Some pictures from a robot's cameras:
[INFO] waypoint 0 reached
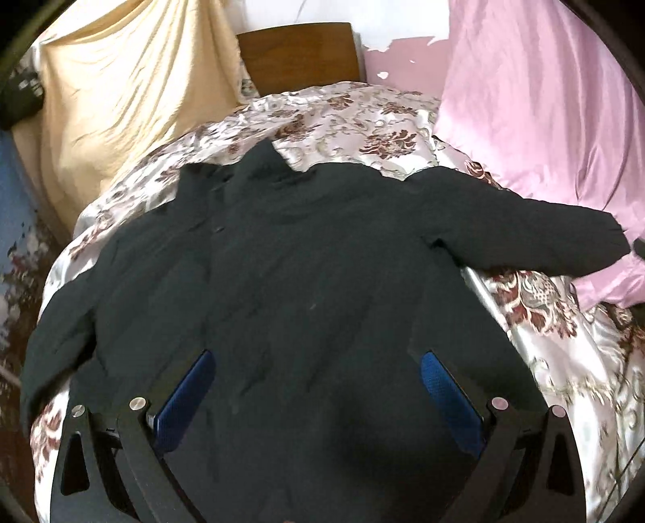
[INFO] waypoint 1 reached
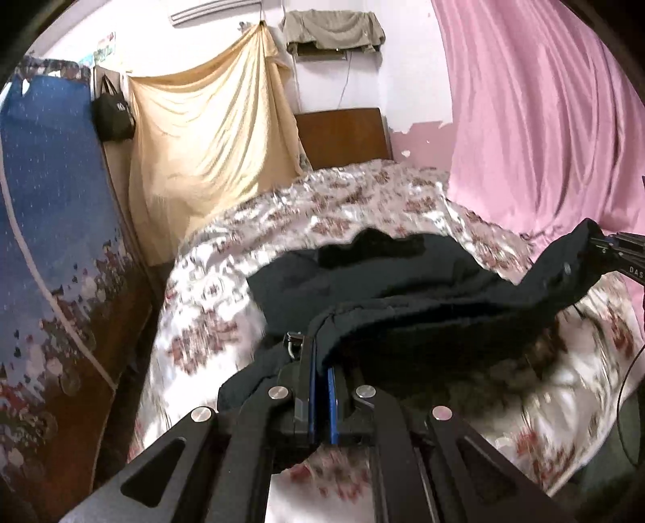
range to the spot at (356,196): 109.3 cm.
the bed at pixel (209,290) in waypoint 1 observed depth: 56.7 cm.
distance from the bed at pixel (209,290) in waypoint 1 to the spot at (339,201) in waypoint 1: 69.0 cm.
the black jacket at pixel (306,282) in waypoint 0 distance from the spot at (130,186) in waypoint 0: 64.1 cm.
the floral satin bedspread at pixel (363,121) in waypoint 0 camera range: 64.7 cm.
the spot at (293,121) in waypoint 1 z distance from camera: 155.3 cm.
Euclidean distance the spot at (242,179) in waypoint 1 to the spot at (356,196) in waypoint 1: 66.5 cm.
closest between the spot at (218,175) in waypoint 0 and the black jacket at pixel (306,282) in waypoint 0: The black jacket at pixel (306,282) in waypoint 0.
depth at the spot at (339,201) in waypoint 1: 103.3 cm.
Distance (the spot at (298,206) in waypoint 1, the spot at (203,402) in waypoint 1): 86.8 cm.
